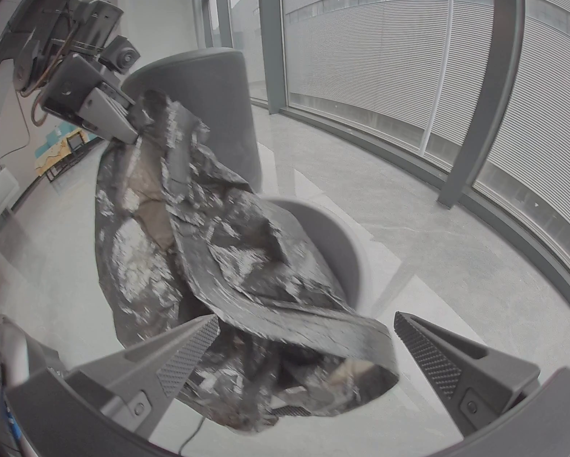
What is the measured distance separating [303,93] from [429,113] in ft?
2.958

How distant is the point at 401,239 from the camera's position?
460mm

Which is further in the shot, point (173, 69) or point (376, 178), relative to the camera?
point (376, 178)

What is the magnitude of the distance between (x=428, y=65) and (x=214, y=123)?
0.751 metres

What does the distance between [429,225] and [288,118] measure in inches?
49.09

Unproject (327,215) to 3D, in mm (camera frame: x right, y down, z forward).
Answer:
(48, -14, 208)

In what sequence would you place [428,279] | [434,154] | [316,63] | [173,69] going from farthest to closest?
[316,63]
[434,154]
[428,279]
[173,69]

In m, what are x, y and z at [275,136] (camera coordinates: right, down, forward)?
(-0.066, -0.543, 1.051)

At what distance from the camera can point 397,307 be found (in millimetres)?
344

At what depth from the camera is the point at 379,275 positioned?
0.403 m

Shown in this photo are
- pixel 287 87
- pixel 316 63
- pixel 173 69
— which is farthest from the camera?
pixel 287 87

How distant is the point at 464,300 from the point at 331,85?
3.797 feet

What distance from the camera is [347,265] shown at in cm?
18.9

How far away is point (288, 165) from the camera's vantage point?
78.6 cm

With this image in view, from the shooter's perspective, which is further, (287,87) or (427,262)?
(287,87)

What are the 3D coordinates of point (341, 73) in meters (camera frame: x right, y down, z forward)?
(0.283, -0.814, 0.783)

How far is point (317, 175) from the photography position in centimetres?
71.6

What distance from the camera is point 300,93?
1.170 meters

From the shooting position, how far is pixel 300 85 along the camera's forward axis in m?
1.116

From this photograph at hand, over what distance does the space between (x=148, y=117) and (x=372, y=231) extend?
1.724ft

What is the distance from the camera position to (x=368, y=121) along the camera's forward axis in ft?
2.645

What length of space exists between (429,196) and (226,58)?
0.740 meters
